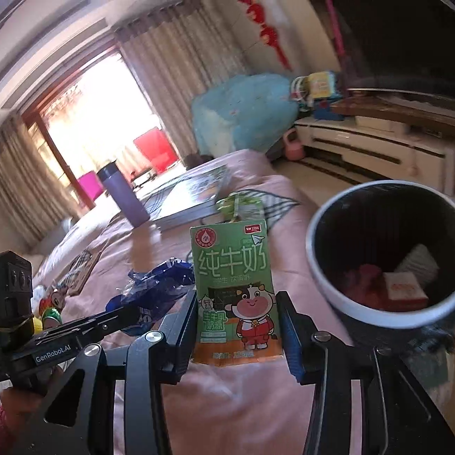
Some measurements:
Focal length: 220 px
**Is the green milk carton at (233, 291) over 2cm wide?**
yes

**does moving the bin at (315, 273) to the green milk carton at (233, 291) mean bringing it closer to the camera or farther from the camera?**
closer

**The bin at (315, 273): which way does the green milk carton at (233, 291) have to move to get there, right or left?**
right

